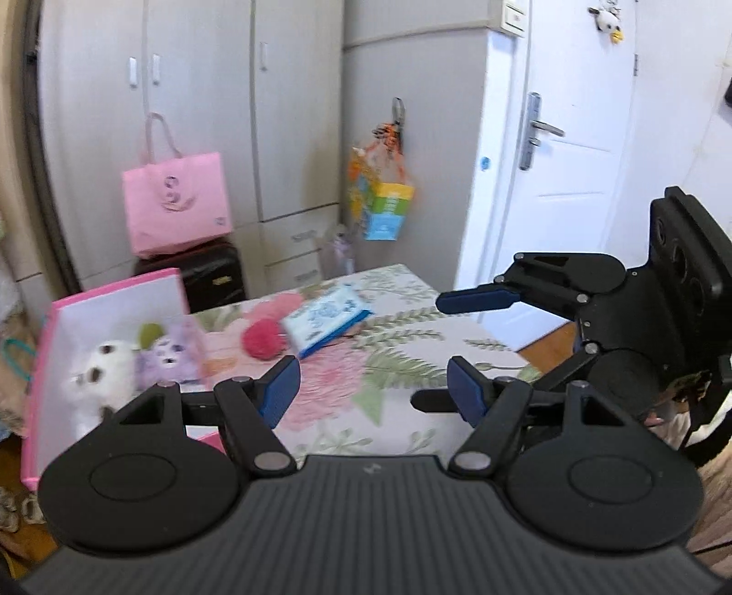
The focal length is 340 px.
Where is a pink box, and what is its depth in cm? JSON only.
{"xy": [115, 293], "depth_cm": 37.1}
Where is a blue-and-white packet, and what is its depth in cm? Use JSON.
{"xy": [327, 322], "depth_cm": 45.6}
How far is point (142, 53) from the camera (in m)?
0.65
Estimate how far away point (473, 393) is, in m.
0.11
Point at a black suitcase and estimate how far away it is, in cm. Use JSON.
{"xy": [211, 274], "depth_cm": 91.1}
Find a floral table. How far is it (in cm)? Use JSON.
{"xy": [403, 348], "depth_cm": 47.5}
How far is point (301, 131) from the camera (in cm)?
112.5
